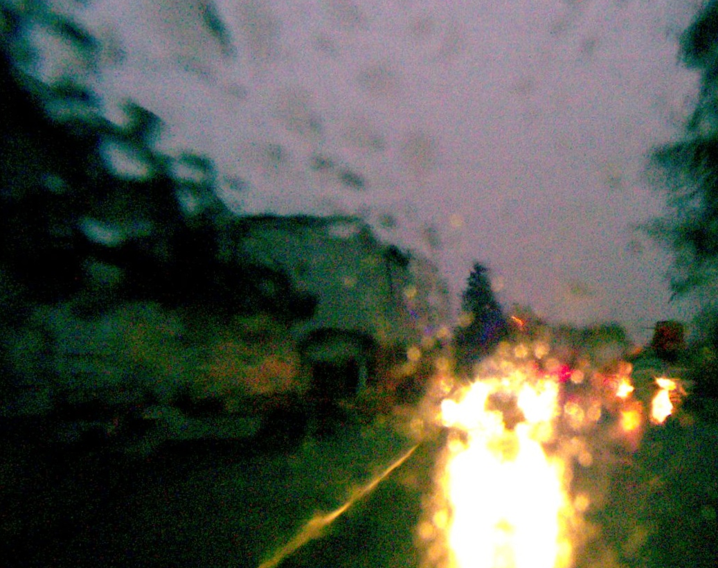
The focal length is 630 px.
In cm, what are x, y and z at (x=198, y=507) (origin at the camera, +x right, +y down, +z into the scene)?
(-191, 272, 793)

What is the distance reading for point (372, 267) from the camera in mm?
33880

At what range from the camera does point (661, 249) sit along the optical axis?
47.7ft

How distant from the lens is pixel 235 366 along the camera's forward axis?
19.5 metres

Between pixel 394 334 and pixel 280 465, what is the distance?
26.9m

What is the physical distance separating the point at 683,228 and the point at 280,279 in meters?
14.2

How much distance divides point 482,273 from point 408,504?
70.8 meters

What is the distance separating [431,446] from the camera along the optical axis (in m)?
13.8

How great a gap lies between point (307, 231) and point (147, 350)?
20565mm

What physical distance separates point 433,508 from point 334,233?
29209mm

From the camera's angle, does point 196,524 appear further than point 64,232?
No

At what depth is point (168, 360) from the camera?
1629cm

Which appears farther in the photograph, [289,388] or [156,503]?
[289,388]

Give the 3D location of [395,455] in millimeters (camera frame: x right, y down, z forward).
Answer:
(739, 3368, 12258)

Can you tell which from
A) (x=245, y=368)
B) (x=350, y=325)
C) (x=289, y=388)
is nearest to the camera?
(x=245, y=368)

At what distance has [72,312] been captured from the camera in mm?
16493

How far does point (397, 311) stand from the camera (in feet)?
130

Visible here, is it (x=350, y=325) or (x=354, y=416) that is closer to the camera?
(x=354, y=416)

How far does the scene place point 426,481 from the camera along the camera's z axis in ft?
31.1

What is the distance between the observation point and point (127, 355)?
53.5 feet

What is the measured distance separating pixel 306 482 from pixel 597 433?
8.59 m

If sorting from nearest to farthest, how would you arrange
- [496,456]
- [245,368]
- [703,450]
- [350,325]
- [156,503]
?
[156,503] → [703,450] → [496,456] → [245,368] → [350,325]

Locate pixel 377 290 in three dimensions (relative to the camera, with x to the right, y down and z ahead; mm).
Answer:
(1189, 349, 34604)
